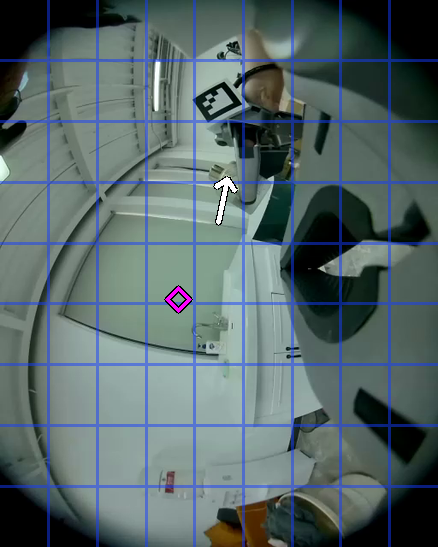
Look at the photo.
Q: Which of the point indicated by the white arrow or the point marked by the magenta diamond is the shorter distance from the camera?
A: The point indicated by the white arrow, I think.
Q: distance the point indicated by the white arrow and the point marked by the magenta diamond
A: I get 4 feet.
